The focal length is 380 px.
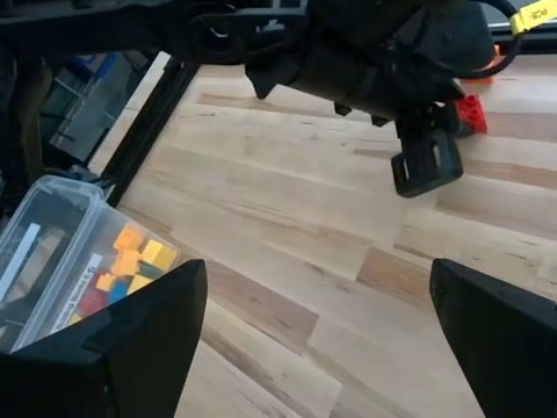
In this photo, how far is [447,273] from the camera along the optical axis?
95mm

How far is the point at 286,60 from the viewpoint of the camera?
245 mm

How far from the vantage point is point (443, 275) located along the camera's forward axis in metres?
0.10

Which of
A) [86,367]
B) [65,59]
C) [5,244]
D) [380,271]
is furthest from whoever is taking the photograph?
[5,244]

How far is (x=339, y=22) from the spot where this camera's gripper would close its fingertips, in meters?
0.17

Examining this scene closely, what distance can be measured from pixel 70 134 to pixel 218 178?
3.10 metres

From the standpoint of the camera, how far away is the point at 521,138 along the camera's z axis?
13.23 inches

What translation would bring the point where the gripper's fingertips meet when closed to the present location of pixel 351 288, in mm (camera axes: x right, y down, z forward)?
(57, 59, 256)

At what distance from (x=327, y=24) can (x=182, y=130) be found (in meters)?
0.47

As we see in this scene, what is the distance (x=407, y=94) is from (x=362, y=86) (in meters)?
0.04

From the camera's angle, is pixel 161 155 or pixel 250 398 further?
pixel 161 155

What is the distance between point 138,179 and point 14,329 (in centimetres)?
28.7

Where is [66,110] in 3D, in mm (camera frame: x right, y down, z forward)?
(-1773, -821, 3182)

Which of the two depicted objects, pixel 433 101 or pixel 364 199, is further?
pixel 364 199

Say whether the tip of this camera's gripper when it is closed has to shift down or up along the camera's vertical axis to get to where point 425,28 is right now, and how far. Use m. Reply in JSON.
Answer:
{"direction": "up", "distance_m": 0.141}

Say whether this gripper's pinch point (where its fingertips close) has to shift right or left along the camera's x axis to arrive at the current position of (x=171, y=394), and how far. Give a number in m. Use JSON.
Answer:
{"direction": "left", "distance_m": 0.037}

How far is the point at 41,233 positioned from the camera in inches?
21.12

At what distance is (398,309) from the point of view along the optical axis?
1.092 feet

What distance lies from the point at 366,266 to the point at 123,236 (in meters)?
0.29

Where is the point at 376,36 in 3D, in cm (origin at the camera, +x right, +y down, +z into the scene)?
(5.9, -10.3, 22.4)

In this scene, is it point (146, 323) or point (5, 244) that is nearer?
point (146, 323)

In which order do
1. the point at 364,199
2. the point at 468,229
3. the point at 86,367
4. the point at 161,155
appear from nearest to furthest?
the point at 86,367 < the point at 468,229 < the point at 364,199 < the point at 161,155

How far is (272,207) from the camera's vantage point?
0.47 metres

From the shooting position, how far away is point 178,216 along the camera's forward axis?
1.838 feet

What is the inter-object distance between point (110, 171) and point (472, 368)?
2.375 ft

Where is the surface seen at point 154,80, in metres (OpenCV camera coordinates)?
(-0.261, -0.271, 0.802)

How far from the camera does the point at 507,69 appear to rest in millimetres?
372
